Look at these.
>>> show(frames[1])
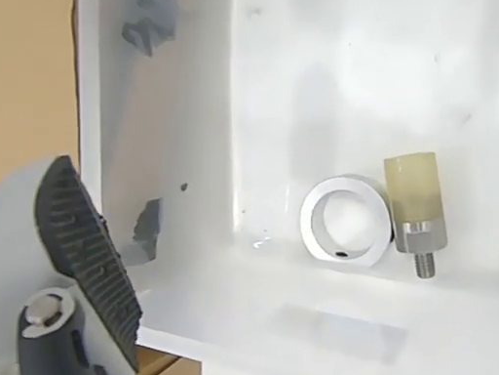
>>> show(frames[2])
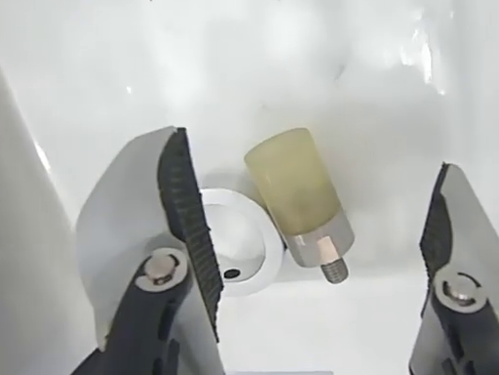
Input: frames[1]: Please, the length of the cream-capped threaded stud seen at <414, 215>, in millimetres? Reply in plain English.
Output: Around 61 millimetres long.
